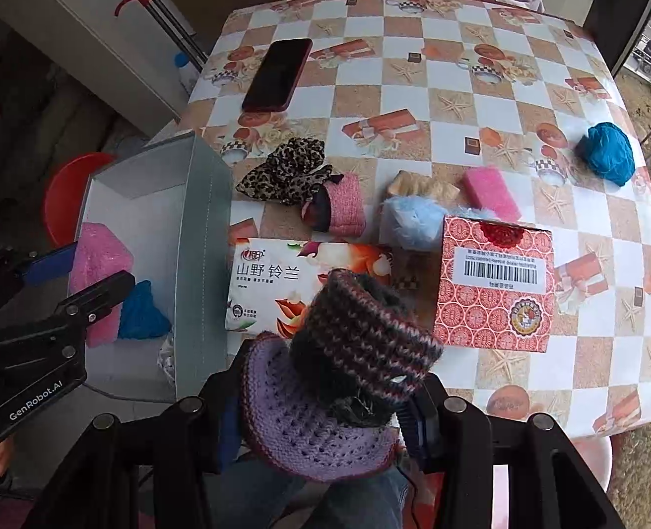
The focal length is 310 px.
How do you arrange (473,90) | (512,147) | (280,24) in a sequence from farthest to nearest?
(280,24), (473,90), (512,147)

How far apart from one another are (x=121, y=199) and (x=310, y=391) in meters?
0.472

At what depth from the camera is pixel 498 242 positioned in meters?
0.163

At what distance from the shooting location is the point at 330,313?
0.083 m

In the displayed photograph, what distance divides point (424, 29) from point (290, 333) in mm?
510

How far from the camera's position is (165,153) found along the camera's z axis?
1.064ft

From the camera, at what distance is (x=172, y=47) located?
0.915 m

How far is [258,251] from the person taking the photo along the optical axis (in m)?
0.287

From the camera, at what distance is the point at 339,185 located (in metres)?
0.314

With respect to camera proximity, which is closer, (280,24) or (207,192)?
(207,192)

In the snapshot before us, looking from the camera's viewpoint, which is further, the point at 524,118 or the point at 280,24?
the point at 280,24

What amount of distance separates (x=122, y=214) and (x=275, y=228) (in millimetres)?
269

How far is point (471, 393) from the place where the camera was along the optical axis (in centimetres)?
27.3

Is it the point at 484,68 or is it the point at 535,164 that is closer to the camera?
the point at 535,164

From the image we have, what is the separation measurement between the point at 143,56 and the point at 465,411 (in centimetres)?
128.3

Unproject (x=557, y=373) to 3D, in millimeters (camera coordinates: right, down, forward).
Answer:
(262, 123, 256)

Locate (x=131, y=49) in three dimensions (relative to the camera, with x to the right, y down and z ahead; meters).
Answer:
(-0.681, -0.762, 0.714)

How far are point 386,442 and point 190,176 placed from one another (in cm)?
29.3

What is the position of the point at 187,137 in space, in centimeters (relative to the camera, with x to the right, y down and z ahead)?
(-15.8, -14.6, 30.4)

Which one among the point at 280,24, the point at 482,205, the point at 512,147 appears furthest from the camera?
the point at 280,24

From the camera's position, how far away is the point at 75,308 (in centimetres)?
11.4

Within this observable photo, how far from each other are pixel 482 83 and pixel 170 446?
497mm

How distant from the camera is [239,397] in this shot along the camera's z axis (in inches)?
3.32
